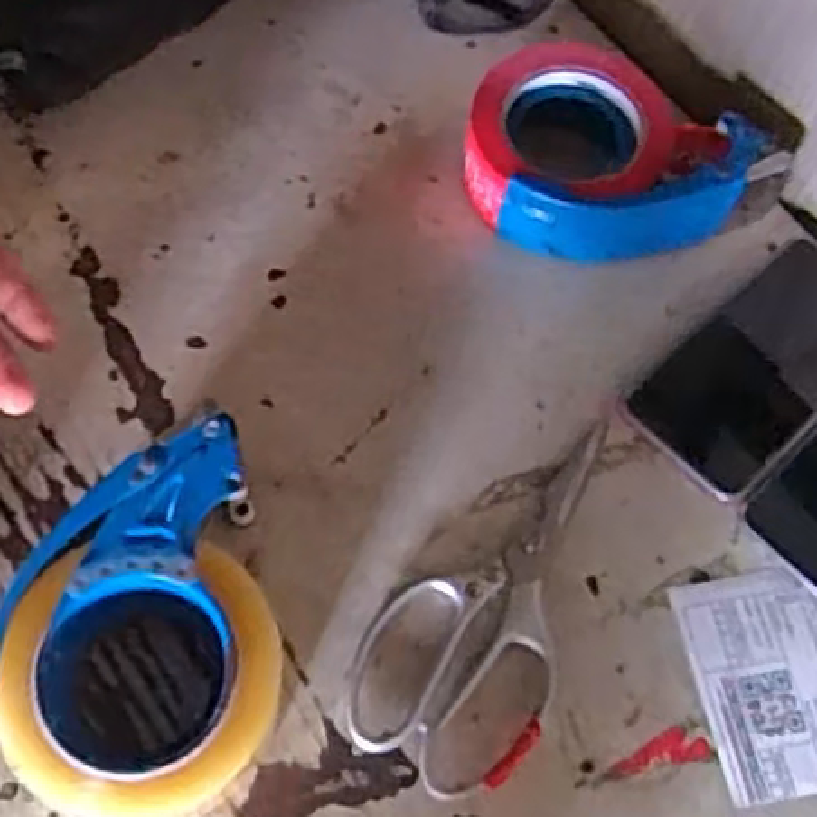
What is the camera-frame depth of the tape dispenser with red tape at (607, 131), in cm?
63.7
